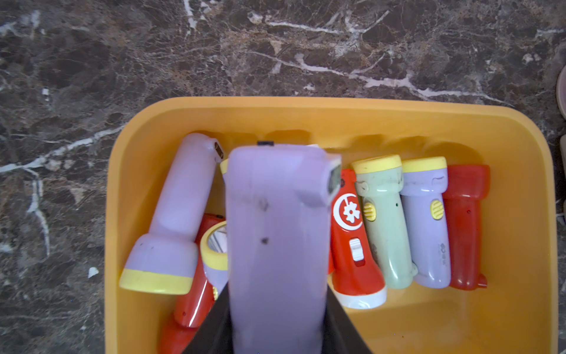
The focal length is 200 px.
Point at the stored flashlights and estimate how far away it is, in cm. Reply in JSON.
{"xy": [383, 221], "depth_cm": 18.7}
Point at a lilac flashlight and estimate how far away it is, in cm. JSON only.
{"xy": [276, 229], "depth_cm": 6.2}
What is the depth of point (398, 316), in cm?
22.4
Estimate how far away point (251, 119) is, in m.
0.16
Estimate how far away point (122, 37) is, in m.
0.20
